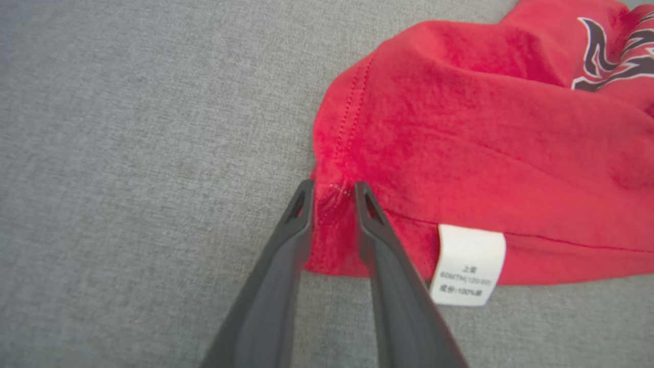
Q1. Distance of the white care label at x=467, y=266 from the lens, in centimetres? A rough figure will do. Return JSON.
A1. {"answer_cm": 9}

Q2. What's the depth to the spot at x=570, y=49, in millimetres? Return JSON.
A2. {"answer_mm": 147}

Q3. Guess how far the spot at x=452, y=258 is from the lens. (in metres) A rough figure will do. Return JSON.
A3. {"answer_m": 0.09}

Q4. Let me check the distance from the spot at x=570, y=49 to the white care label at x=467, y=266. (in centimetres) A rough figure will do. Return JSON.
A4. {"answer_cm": 16}

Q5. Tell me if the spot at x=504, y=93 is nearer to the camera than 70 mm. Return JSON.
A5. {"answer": false}

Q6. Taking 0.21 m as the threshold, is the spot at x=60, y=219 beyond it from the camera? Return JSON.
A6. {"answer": false}

